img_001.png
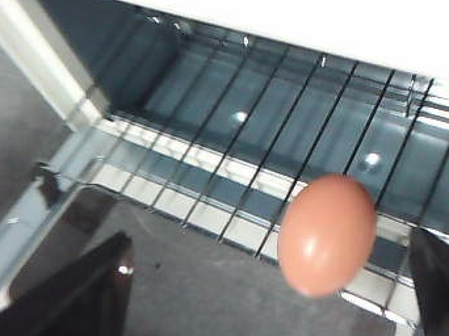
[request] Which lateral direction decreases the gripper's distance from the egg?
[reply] right
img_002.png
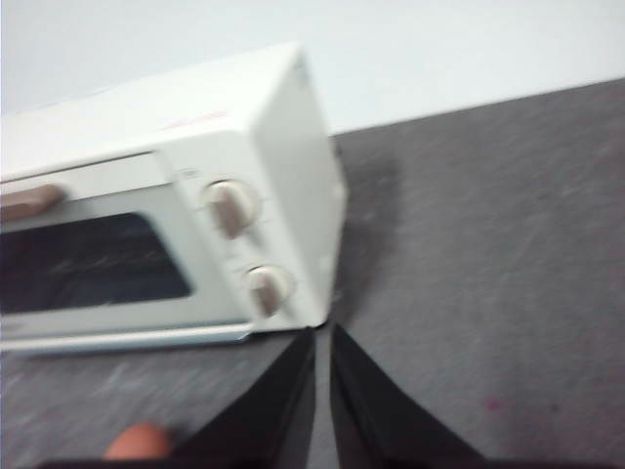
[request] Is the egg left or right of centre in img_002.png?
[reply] left
